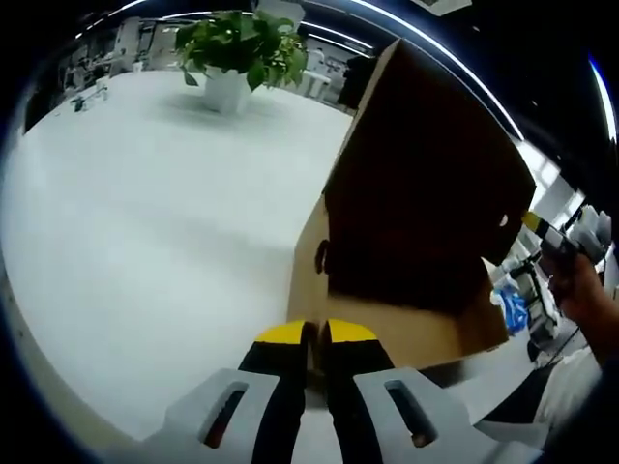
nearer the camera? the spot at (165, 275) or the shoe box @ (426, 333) The spot at (165, 275).
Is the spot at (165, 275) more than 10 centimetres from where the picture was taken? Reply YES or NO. YES.
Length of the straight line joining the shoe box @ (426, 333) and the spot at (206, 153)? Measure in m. 0.429 metres.
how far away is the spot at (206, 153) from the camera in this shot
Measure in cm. 30.3 centimetres.
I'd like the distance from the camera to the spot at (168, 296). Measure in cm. 14.8 centimetres.
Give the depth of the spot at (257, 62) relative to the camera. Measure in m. 0.303 metres.
